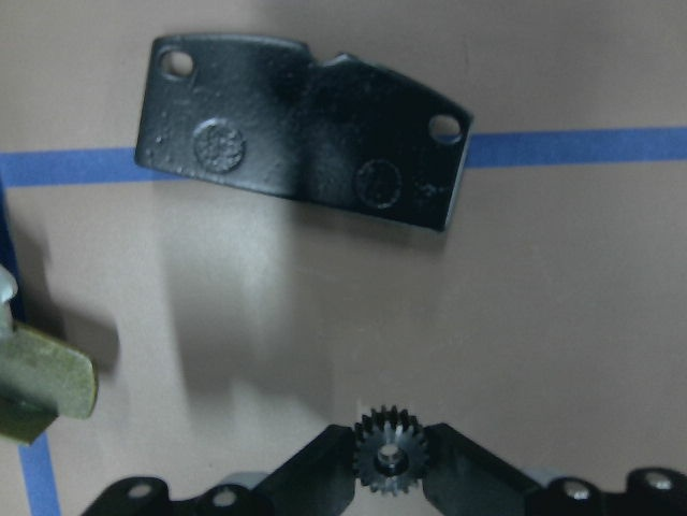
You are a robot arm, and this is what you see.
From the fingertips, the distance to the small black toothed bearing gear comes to 32 mm.
